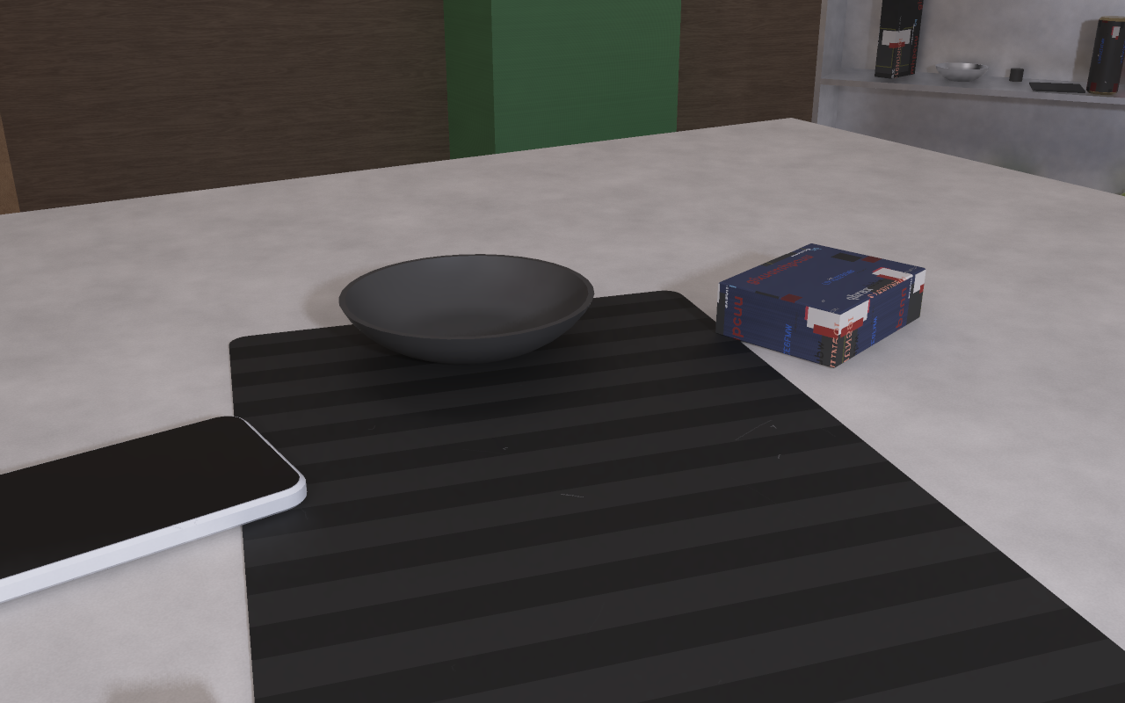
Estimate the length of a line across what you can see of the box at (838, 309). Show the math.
Actual span ≈ 10.0 cm
Opposite edges: (719, 283), (907, 324)
Span in the image = √((907 - 719)² + (324 - 283)²) = 192 px
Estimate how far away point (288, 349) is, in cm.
52.6
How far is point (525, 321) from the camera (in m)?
0.549
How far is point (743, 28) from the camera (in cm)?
321.5
